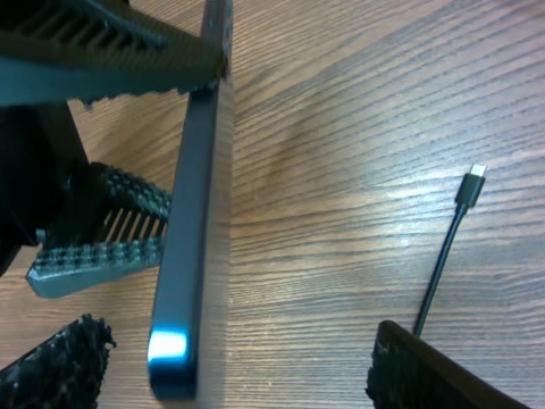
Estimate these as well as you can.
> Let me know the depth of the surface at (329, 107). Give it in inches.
Depth: 11.6 in.
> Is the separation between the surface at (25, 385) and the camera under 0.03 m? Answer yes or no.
no
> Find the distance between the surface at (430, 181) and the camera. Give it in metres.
The depth is 0.262 m.
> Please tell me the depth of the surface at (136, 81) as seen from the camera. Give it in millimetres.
I'd estimate 89 mm.
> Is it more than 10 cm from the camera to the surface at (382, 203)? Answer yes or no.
yes
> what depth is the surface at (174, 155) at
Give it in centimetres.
34.5 cm from the camera.
